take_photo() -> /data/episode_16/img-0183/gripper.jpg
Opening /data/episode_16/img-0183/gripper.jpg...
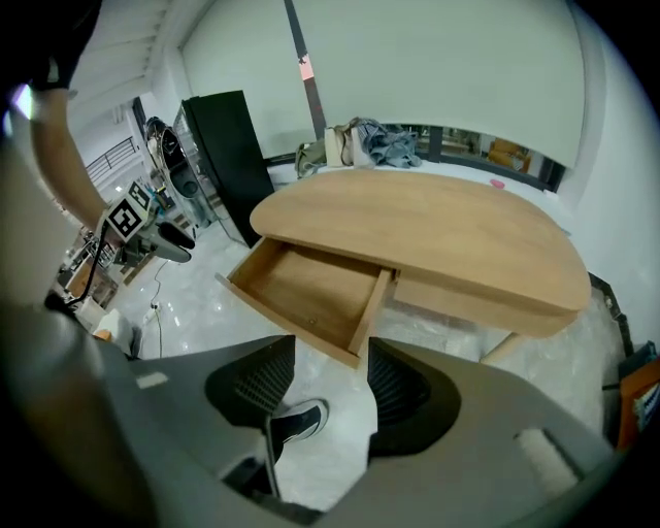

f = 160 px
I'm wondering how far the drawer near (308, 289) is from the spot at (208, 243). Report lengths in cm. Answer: 159.1 cm
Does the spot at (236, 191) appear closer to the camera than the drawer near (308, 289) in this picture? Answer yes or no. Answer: no
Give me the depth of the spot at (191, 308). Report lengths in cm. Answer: 78.7 cm
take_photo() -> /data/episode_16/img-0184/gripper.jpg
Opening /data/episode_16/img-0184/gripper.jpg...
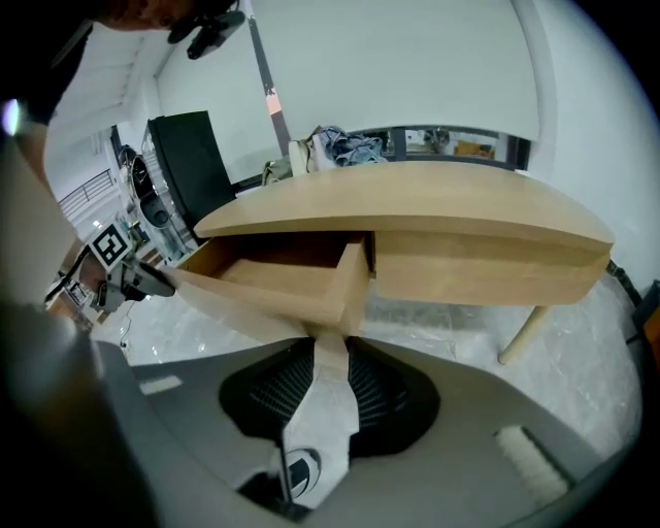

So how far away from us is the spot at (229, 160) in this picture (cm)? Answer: 116.6 cm
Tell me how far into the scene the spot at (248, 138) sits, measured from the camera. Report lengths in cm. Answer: 99.5 cm
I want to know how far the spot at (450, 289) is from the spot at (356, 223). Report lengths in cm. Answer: 14.4 cm
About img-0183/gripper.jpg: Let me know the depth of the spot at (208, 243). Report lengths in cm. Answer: 134.6 cm
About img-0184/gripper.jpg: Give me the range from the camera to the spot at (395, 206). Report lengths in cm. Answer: 13.8 cm
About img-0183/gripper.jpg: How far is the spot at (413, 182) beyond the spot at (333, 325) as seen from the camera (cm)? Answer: 14.4 cm
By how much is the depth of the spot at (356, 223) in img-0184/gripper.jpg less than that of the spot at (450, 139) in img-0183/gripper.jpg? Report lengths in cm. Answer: 57.7 cm
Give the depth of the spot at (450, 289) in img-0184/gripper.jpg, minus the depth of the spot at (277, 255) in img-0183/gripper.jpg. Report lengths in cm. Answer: -28.1 cm
